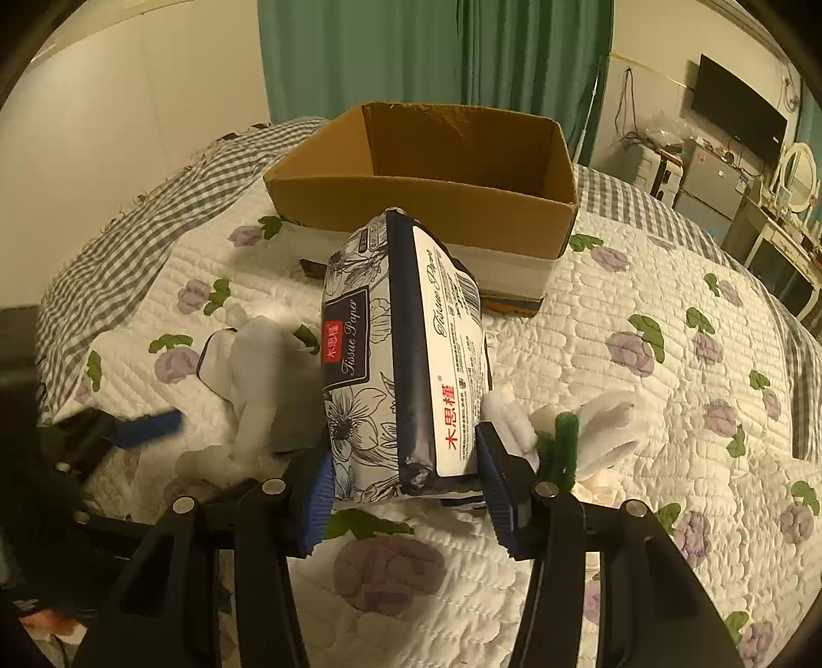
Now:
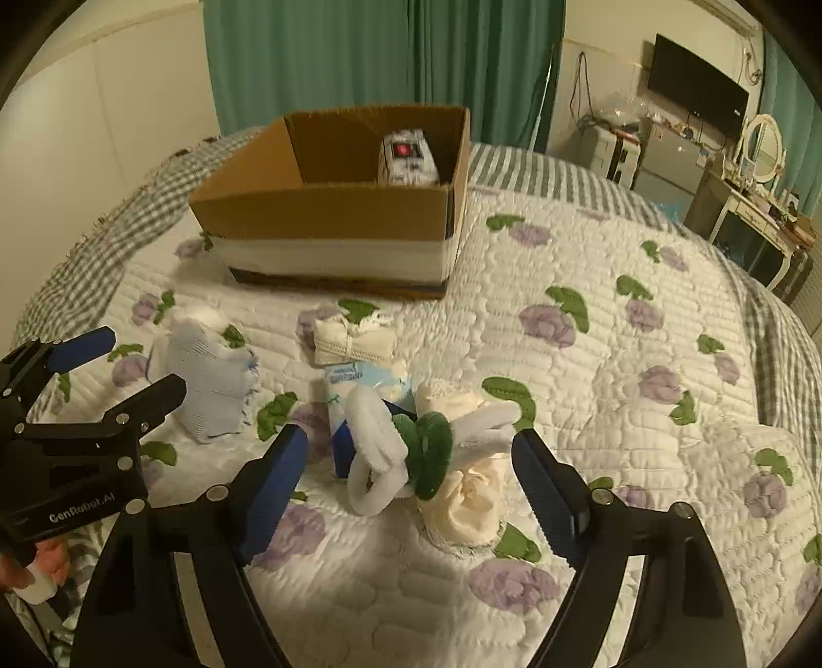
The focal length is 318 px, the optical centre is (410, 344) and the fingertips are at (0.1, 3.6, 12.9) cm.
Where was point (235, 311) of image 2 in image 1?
[307, 310]
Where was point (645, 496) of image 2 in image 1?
[703, 521]
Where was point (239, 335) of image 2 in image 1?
[313, 337]
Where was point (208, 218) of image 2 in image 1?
[286, 200]
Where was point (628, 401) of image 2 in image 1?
[695, 432]
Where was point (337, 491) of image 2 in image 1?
[445, 521]
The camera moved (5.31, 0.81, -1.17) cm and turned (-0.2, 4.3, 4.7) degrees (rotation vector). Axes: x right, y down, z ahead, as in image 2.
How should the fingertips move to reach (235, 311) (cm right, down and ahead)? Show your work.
Match in image 1: (307, 310)
Lens distortion: too large to triangulate
Depth by eye: about 25.6 cm
Right of the camera: about -15.9 cm
Down from the camera: about -3.0 cm
Offset = (right, down, depth) - fingertips = (-15.9, -3.0, 25.6) - (0.1, 3.6, 12.9) = (-16.0, -6.6, 12.7) cm
Between the fingers? no
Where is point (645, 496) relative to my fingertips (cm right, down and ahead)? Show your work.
Match in image 1: (703, 521)
Lens distortion: too large to triangulate
Depth by eye: about 14.8 cm
Right of the camera: about 15.5 cm
Down from the camera: about 10.0 cm
Offset = (right, down, depth) - fingertips = (15.5, 10.0, 14.8) - (0.1, 3.6, 12.9) = (15.4, 6.4, 1.9) cm
Between the fingers? no
